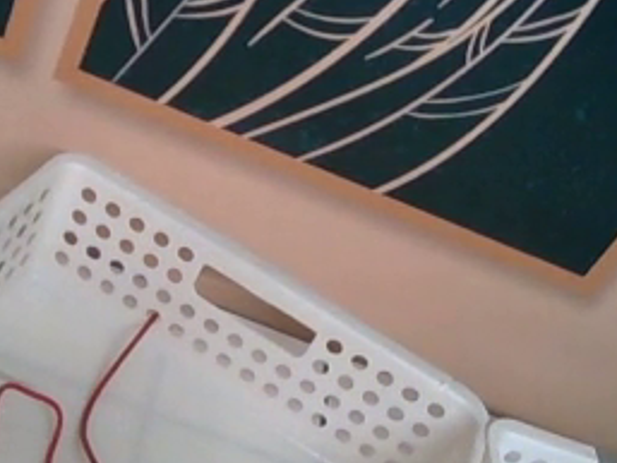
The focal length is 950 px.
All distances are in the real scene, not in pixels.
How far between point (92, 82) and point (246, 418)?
0.643 ft

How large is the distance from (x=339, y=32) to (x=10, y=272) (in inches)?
8.23

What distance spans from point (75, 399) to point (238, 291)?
0.336 feet

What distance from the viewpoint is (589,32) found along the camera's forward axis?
0.469m

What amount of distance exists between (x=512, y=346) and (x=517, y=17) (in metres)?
0.215

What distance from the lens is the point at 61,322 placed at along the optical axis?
49.9 cm

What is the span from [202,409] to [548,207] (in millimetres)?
217

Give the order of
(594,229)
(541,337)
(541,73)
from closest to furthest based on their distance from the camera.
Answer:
(541,73), (594,229), (541,337)

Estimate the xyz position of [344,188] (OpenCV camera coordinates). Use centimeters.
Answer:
(1.9, -2.4, 52.7)

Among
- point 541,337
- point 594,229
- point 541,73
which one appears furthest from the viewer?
point 541,337

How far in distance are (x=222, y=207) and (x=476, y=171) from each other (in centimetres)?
14.1

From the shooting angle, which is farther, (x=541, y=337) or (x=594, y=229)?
(x=541, y=337)

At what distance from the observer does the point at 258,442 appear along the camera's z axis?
19.79 inches

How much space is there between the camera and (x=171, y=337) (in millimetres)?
509

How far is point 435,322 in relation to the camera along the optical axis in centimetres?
58.2

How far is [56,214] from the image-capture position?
1.614 feet

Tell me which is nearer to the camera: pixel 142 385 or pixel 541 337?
pixel 142 385

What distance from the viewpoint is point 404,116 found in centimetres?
50.0

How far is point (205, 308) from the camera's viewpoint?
49.7cm

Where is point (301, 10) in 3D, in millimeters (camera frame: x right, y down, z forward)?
(-4, -109, 466)

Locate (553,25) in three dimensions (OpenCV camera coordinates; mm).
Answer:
(118, -100, 467)

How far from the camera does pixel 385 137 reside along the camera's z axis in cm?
50.8
